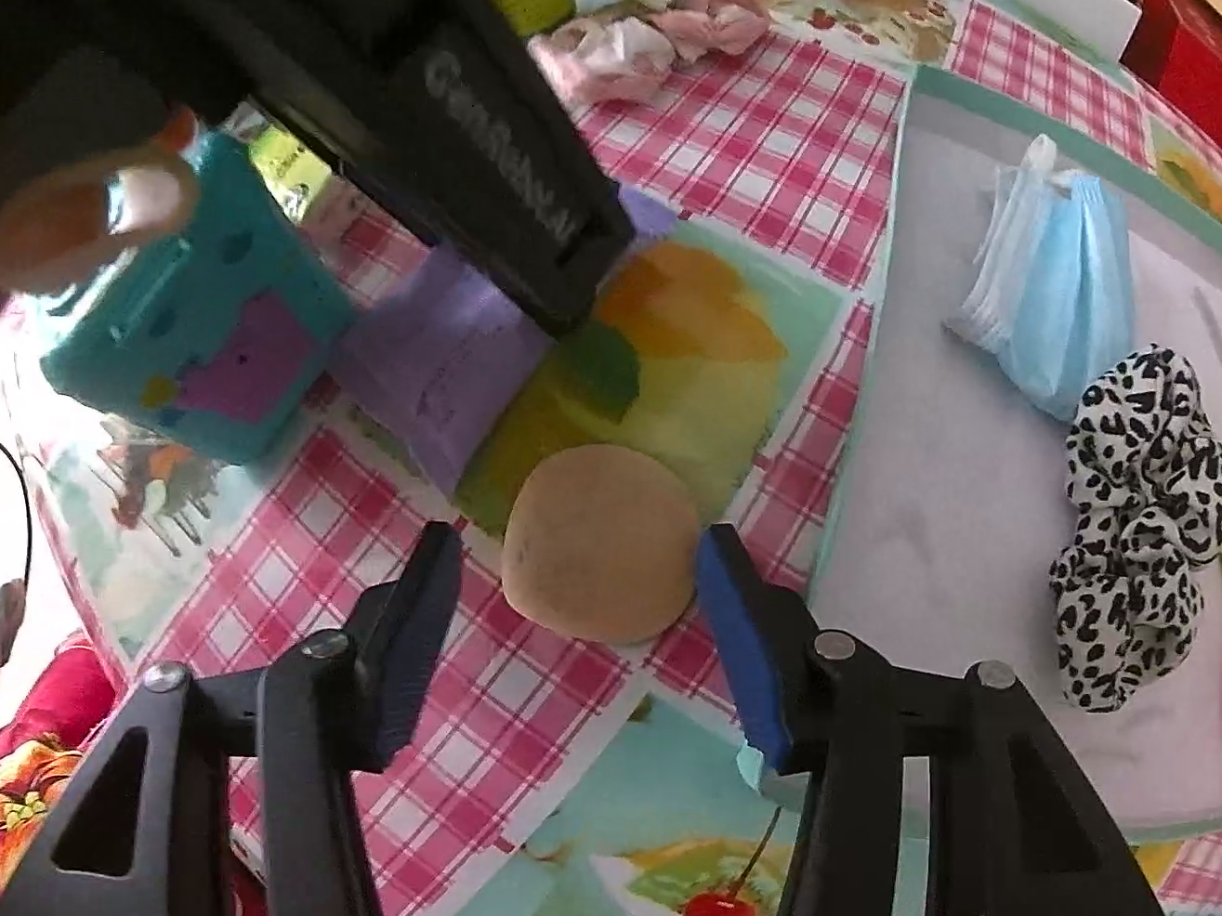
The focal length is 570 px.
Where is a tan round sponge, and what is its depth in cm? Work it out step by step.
Position in the image: (600, 548)
Edge pixels: (582, 639), (625, 447)
Size in pixels = sqrt((625 - 582)^2 + (639 - 447)^2) = 197 px
Real size: about 4.8 cm
Depth = focal length * real size / size in pixels = 570 * 4.8 / 197 = 13.9 cm
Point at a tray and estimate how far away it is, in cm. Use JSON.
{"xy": [965, 474], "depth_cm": 13.0}
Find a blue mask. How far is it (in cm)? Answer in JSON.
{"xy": [1058, 286], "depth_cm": 12.5}
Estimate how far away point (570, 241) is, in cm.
7.6
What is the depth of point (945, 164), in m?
0.170
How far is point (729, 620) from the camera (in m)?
0.089
